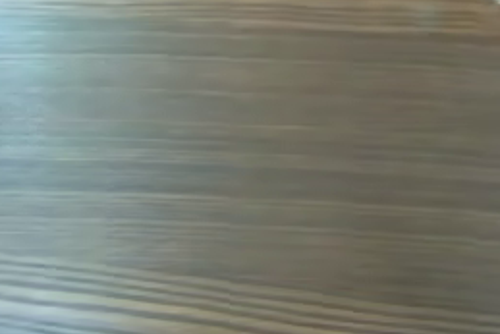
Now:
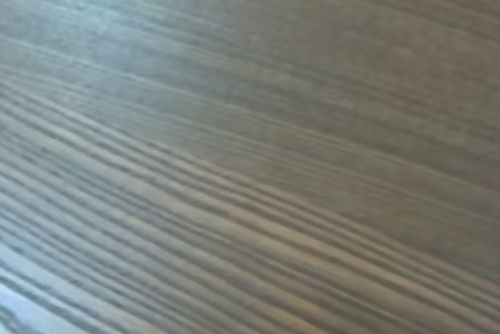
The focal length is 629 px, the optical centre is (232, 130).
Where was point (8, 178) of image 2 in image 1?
out of view
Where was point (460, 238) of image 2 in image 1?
[215, 252]
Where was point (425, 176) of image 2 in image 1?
[164, 203]
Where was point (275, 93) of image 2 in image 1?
[3, 167]
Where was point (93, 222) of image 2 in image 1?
out of view
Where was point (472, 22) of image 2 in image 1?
[160, 43]
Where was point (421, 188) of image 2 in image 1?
[164, 215]
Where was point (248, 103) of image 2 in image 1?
out of view
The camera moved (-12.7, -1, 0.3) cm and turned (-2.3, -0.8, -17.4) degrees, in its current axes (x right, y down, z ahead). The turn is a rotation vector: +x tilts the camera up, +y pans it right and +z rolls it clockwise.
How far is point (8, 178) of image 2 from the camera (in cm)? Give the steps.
In image 1: out of view, so can't triangulate
Estimated depth ≈ 32.2 cm
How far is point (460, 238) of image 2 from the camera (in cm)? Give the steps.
In image 1: (215, 252)
Lens distortion: small
With the camera's turn undone = (215, 252) rotated by (2.3, 0.8, 17.4) degrees = (192, 217)
Disparity in x = 192 − 460 = -268 px
Pixels from centre = 192 − 232 = -40 px
Depth = (focal length × move right − pixels from centre × move ahead) ÷ disparity = (629 × (-12.7) − (-40) × 0.3) ÷ (-268) = (-7988.3 − (-12)) ÷ (-268) = -7976.3 ÷ (-268) = 29.8 cm
